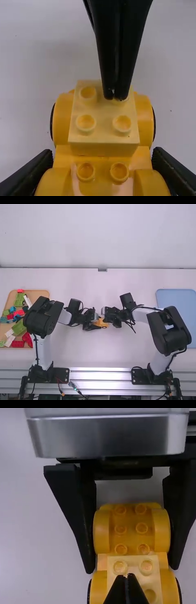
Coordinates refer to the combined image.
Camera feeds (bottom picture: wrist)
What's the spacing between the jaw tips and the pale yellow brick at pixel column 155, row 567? 2.7 cm
